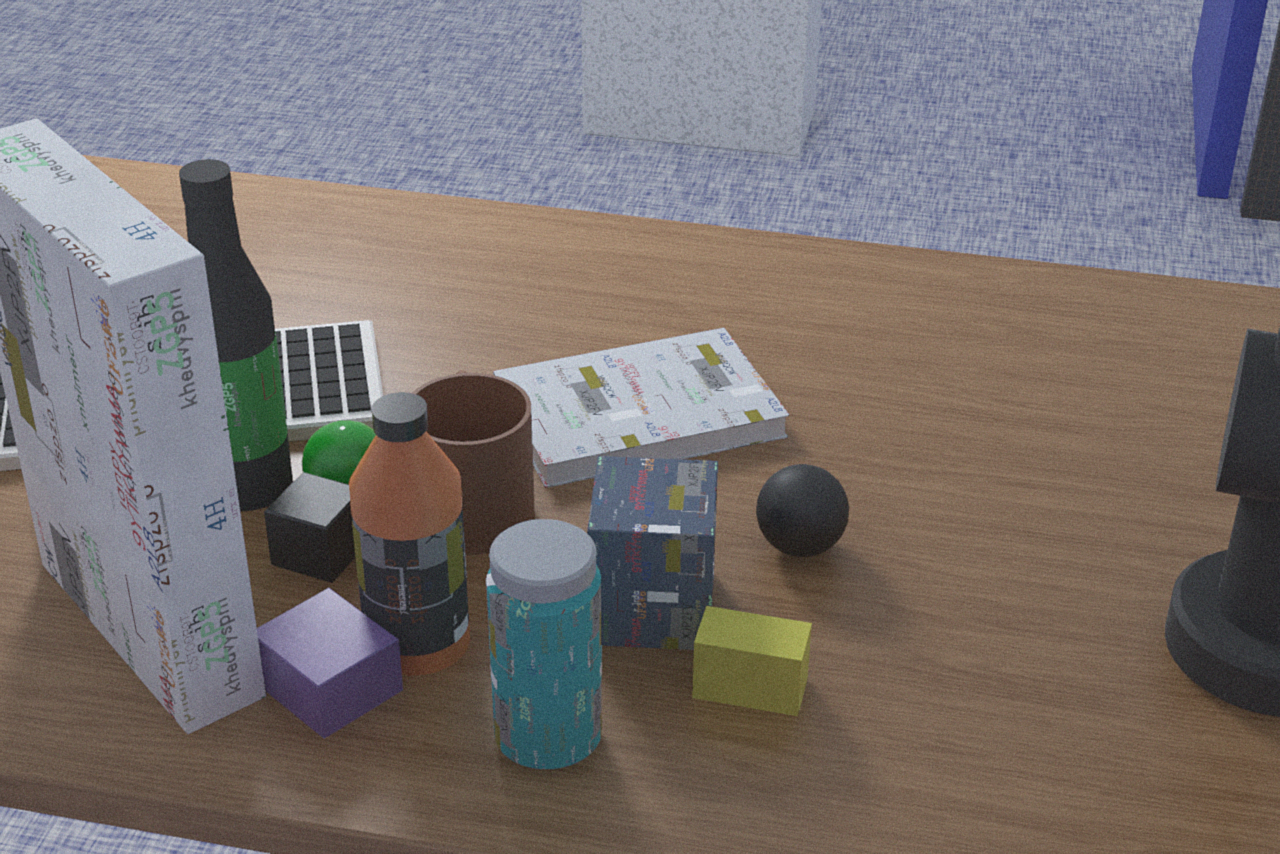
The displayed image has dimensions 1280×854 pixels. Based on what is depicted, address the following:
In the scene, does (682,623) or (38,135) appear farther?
(682,623)

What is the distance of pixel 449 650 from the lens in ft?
3.659

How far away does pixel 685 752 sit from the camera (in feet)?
3.493

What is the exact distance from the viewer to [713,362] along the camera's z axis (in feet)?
4.454

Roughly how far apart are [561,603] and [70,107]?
3091 mm

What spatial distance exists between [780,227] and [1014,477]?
7.089 ft

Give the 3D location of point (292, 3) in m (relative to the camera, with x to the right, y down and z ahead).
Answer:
(-0.767, -0.934, 4.227)

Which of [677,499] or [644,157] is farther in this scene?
[644,157]

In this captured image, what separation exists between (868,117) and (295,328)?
2532 mm

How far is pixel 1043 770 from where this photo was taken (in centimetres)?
105.5

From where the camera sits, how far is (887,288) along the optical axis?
1.481 m

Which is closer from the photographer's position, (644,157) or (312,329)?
(312,329)

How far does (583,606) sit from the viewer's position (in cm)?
99.1

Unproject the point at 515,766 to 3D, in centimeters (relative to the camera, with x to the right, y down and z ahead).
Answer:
(-6.9, 18.7, 105.5)

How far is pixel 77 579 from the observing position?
114.1 cm

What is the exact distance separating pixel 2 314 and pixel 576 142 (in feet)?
8.738

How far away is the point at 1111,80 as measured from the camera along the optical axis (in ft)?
12.873
